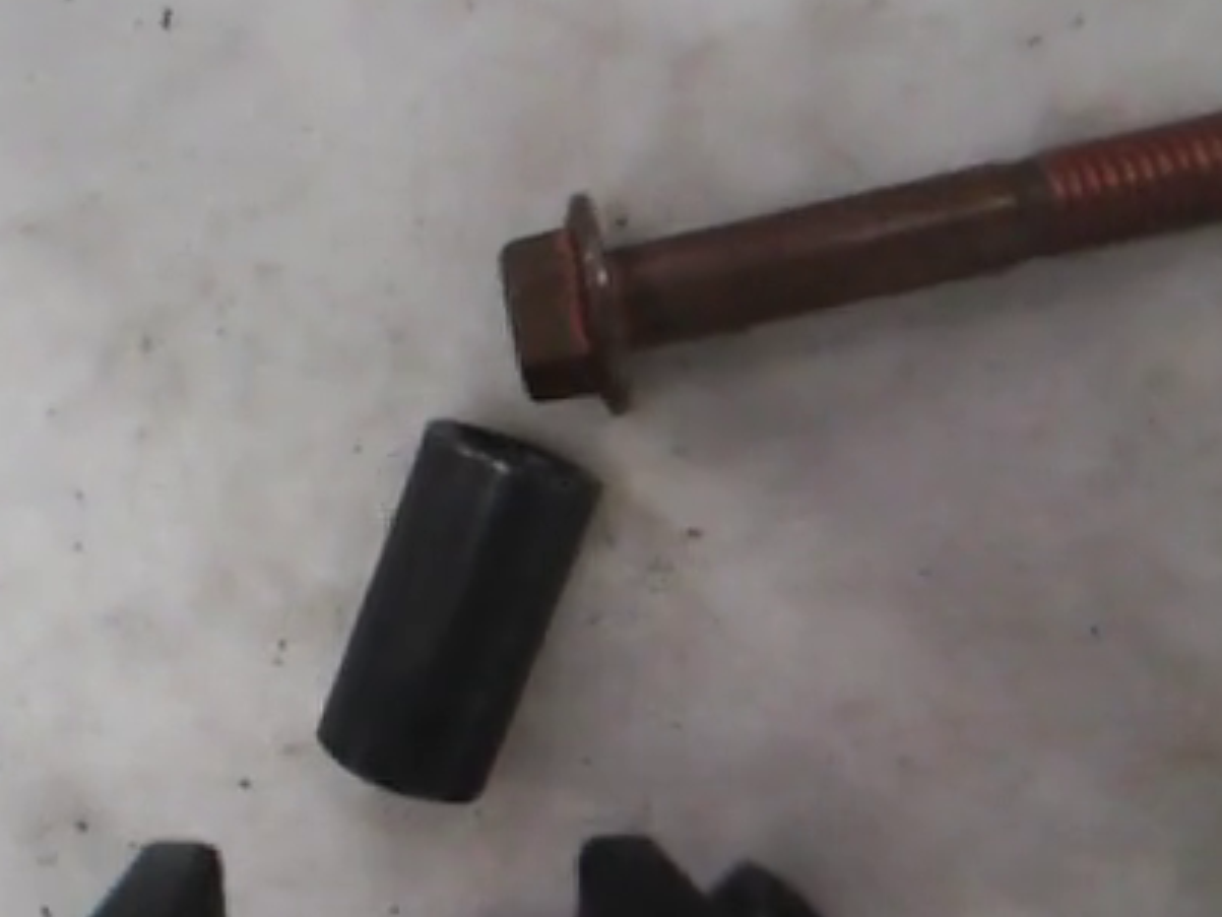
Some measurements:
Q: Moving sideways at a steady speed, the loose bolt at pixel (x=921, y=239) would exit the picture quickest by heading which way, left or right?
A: right
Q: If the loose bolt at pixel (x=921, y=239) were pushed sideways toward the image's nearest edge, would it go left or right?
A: right
